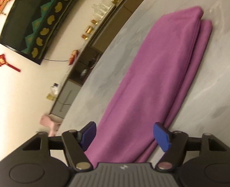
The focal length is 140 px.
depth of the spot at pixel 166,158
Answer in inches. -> It's roughly 2.4 inches from the lens.
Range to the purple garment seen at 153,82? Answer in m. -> Maybe 0.145 metres.
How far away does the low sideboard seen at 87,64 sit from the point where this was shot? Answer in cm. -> Looks like 183.4 centimetres.
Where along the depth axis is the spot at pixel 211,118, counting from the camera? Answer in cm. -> 9.3 centimetres.
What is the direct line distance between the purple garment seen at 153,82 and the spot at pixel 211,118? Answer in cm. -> Looks like 7.3 centimetres.
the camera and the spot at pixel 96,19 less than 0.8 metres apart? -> no
